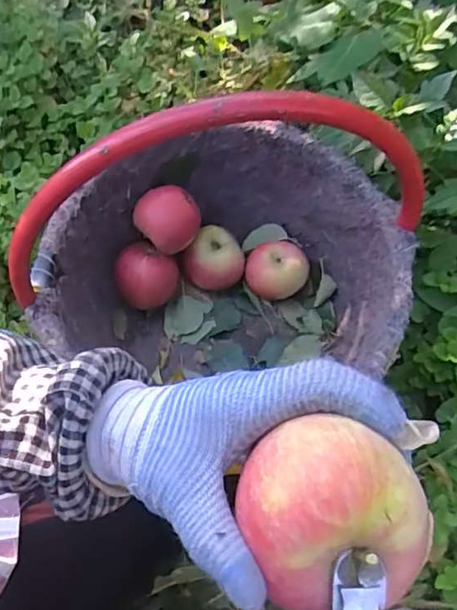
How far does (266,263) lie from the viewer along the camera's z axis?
0.710 m

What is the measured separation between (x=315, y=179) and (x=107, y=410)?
1.505ft

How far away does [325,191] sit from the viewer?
664 mm

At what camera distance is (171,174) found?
0.701 meters

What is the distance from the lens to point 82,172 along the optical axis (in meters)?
0.419

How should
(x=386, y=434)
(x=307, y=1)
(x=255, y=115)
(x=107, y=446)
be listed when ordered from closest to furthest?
(x=386, y=434) → (x=107, y=446) → (x=255, y=115) → (x=307, y=1)

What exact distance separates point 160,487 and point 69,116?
0.663 m

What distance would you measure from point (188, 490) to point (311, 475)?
5.6cm

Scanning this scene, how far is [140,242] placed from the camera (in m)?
0.707

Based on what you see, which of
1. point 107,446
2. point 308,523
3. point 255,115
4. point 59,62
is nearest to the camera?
point 308,523

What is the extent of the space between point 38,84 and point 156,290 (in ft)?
1.058

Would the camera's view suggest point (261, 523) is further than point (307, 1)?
No

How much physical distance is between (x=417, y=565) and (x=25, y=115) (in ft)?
2.449

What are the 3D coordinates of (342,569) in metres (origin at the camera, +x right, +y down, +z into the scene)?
(0.044, 0.105, 0.214)

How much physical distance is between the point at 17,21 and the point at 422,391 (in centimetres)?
73.5

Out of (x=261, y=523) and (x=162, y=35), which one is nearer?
(x=261, y=523)

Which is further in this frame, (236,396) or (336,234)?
(336,234)

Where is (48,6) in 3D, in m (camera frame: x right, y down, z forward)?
(-0.252, -0.407, 0.800)

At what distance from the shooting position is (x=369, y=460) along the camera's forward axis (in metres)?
0.218

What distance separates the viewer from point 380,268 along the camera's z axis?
0.602 metres

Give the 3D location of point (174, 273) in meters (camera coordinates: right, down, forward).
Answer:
(-0.070, -0.036, 0.701)

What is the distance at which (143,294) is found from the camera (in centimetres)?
70.5

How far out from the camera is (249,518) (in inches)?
8.65
